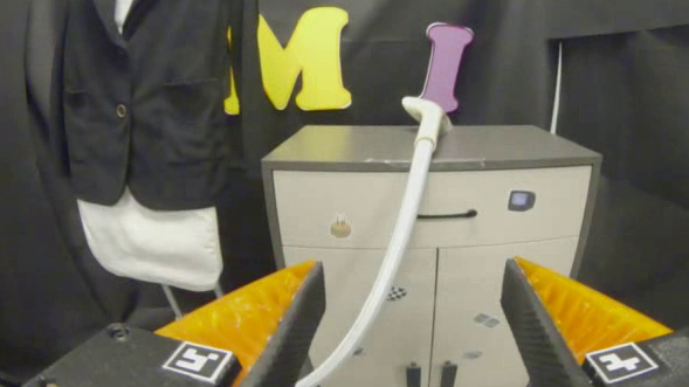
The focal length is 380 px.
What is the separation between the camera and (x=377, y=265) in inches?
23.78

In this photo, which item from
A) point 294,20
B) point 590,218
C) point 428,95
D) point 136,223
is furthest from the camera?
point 428,95

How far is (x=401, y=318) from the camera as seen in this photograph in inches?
25.70

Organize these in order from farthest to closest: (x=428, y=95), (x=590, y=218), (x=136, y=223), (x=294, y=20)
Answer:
(x=428, y=95)
(x=294, y=20)
(x=136, y=223)
(x=590, y=218)

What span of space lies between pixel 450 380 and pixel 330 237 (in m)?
0.485

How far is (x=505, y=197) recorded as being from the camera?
52.6cm

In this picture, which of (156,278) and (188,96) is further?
(156,278)

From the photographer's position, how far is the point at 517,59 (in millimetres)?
915

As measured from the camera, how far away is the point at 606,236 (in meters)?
0.796

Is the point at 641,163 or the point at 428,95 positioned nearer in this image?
the point at 641,163

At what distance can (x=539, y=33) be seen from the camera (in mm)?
845

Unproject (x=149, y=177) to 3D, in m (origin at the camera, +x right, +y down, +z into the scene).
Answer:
(-0.341, -0.013, 0.591)

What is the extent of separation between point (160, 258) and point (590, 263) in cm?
103.0

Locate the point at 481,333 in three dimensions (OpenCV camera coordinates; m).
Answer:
(0.243, 0.328, 0.657)

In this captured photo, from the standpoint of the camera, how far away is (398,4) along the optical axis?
89.5cm

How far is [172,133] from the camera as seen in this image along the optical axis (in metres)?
0.572

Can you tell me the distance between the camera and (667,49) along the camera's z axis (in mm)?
486

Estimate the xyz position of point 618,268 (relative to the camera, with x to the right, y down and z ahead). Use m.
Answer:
(0.666, 0.263, 0.761)

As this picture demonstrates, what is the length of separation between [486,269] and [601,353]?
55.4 centimetres

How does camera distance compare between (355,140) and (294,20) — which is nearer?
(355,140)

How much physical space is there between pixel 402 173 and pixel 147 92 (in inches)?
17.94

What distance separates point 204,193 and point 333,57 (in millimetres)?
580

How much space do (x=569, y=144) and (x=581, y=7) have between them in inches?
18.70
